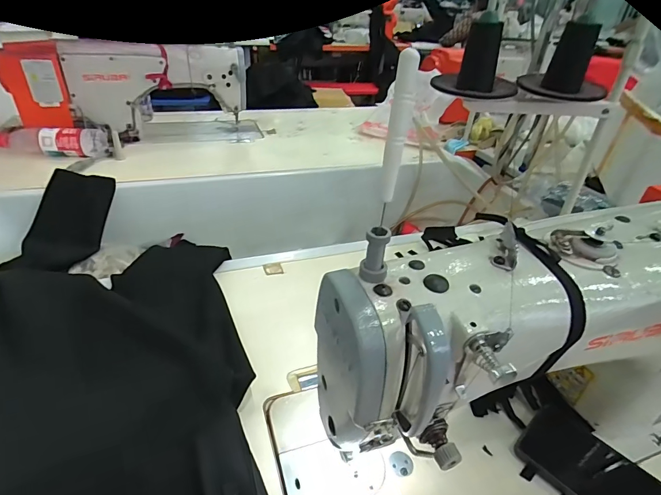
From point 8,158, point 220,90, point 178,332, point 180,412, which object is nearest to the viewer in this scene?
point 180,412

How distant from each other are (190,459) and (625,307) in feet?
1.155

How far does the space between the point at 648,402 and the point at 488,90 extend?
17.55 inches

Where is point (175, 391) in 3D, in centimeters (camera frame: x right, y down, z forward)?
(-14.4, 13.4, 35.9)

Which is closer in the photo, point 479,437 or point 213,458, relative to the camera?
point 213,458

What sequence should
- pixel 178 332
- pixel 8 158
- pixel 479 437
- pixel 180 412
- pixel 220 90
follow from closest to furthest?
pixel 180 412, pixel 479 437, pixel 178 332, pixel 8 158, pixel 220 90

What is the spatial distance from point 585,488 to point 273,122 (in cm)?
110.7

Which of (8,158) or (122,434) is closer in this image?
(122,434)

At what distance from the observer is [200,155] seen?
1.010m

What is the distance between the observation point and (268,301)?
0.549 m

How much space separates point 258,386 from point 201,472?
5.96 inches

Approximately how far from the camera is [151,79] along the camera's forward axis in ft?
3.078

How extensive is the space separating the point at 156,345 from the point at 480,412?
0.368 meters

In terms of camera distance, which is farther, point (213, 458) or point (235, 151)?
point (235, 151)

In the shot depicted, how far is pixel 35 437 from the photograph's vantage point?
0.321m

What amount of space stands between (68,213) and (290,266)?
45.3 cm

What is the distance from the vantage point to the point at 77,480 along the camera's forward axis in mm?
287

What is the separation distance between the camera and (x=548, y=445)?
1.395 feet

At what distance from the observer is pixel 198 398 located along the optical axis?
1.143ft

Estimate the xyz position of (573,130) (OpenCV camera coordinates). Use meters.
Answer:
(0.716, -0.345, 1.133)

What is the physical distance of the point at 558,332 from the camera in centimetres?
26.8

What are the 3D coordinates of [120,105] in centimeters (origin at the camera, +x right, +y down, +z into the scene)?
(-51.7, -34.9, 94.7)

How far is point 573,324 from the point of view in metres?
0.256
